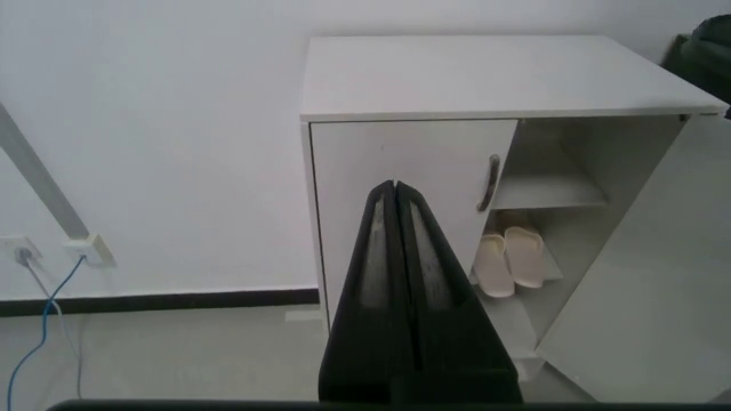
Q1. Given 110cm, is the spot at pixel x=675, y=191 nearer the camera than that? Answer yes or no.
A1. Yes

Q2. Could you estimate how far the spot at pixel x=698, y=139 is from the camera, in cm? Round it. Reply in plain English.
A2. It's 48cm away.

Q3. I want to know how far the spot at pixel x=30, y=344 is from the camera. Answer in cm. Round it. Reply in plain English.
A3. I'd say 103cm.

Q4. Give me the direct distance from the spot at pixel x=247, y=110 to the spot at pixel x=698, y=139. Answer in cm. Round it. Reply in plain English.
A4. That's roughly 69cm.

Q5. Is the spot at pixel x=59, y=95 further away from the camera than the spot at pixel x=145, y=244? Answer yes or no.
A5. No

Q6. Is the spot at pixel x=74, y=57 at less than 29cm from the camera? Answer yes or no.
A6. No

Q7. Compute the depth of the spot at pixel x=247, y=110 in camera coordinates. Answer in cm. Round it. Reply in plain English.
A7. I'd estimate 71cm.

